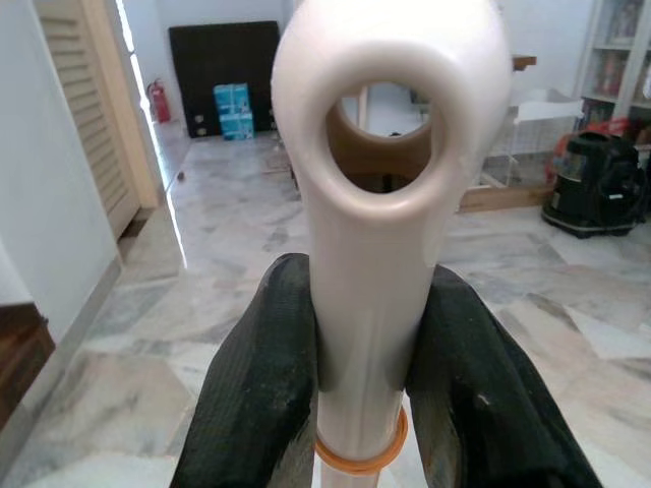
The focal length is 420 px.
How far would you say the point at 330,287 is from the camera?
2.64 inches

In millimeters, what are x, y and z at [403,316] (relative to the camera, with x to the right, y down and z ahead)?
(12, 12, 70)

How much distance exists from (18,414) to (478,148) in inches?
51.30

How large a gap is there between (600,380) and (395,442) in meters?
1.24

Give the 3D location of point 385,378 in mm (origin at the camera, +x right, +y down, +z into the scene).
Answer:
(11, 26, 80)

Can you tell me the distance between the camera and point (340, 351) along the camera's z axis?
75 mm

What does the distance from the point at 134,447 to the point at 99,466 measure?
0.08 meters

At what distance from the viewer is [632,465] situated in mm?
897

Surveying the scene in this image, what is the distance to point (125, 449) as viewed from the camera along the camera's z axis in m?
0.97

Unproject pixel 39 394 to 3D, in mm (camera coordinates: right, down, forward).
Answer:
(-764, 401, 1083)

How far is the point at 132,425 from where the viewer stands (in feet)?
3.37

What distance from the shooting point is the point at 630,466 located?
89.5 cm

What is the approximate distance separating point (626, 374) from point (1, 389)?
155.5cm

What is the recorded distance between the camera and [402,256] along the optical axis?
61mm

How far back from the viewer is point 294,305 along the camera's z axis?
0.07 meters

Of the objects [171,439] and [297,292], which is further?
[171,439]

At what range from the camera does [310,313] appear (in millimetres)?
71

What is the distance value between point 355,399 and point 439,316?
0.087 ft

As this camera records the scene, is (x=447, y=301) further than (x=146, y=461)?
No
